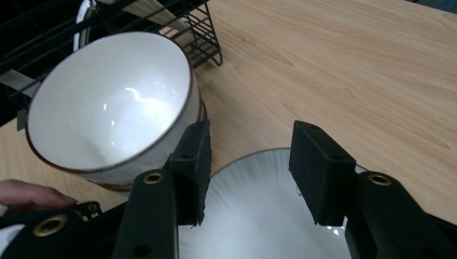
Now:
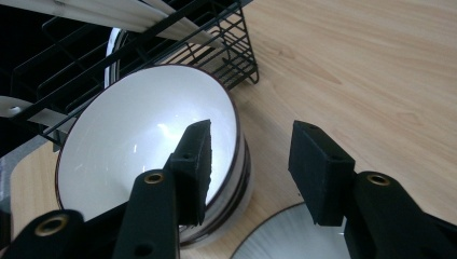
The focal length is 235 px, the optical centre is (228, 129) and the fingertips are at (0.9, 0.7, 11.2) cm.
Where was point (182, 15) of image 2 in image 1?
out of view
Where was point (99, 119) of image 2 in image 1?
[68, 80]
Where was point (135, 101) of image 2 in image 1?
[104, 66]
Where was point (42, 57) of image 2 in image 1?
[7, 27]
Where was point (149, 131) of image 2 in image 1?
[117, 95]
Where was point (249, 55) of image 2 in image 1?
[211, 37]
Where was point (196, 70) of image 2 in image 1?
[163, 38]
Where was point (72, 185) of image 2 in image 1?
[45, 138]
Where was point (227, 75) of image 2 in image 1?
[191, 54]
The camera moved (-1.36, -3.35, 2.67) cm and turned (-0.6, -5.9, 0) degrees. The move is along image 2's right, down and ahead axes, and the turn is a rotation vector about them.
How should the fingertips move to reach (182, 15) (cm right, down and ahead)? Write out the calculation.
In image 1: out of view, so can't triangulate
Depth: about 18.6 cm
Right of the camera = (x - centre x) * depth / focal length = (182 - 228) * 18.6 / 235 = -3.6 cm
Down from the camera = (y - centre y) * depth / focal length = (15 - 129) * 18.6 / 235 = -9.0 cm
From the fingertips = (right, down, depth) - fingertips = (-3.6, -9.0, 18.6) - (0.9, 0.7, 11.2) = (-4.5, -9.7, 7.4) cm
Would closing now pinch that exact spot? no
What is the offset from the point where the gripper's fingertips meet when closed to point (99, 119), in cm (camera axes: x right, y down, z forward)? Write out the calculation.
In image 1: (68, 80)
Lens distortion: small
Without the rotation = (68, 80) rotated by (0.6, 5.9, 0) degrees = (101, 80)
Parallax in y = 80 - 119 = -39 px
Pixels from centre = 80 - 129 = -49 px
Depth = (focal length * move down - pixels from centre * move ahead) / parallax = (235 * (-3.35) - (-49) * 2.67) / (-39) = (-787.25 - (-130.83)) / (-39) = -656.42 / (-39) = 16.8 cm
Right of the camera = (x - centre x) * depth / focal length = (99 - 228) * 16.8 / 235 = -9.2 cm
Down from the camera = (y - centre y) * depth / focal length = (119 - 129) * 16.8 / 235 = -0.7 cm
From the fingertips = (right, down, depth) - fingertips = (-9.2, -0.7, 16.8) - (0.9, 0.7, 11.2) = (-10.1, -1.4, 5.6) cm
Would closing now pinch that exact spot? no
